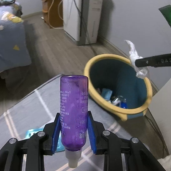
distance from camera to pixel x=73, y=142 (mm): 90
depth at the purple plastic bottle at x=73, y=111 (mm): 95
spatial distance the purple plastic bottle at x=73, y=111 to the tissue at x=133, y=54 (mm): 205
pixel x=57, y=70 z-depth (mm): 664
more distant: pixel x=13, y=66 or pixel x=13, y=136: pixel x=13, y=66
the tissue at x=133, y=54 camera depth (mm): 213
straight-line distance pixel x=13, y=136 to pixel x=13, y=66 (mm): 370
